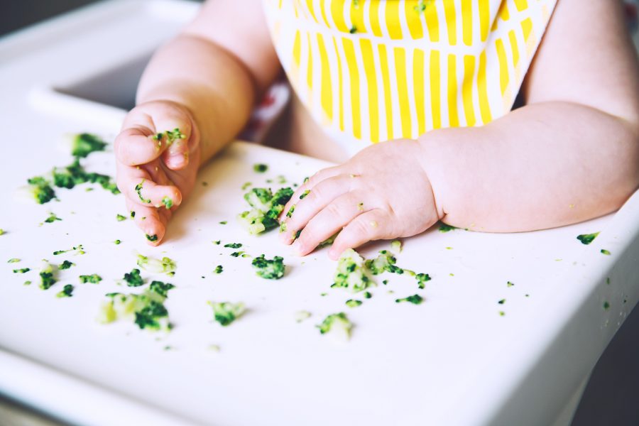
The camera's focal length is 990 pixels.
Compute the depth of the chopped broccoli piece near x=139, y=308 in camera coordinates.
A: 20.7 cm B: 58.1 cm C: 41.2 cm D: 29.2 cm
B
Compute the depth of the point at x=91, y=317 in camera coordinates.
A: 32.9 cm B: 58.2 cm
B
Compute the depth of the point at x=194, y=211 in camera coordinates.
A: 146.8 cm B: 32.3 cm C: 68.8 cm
C
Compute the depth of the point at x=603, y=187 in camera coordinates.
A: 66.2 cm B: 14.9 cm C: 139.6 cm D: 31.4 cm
A
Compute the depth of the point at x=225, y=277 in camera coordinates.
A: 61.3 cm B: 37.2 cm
A
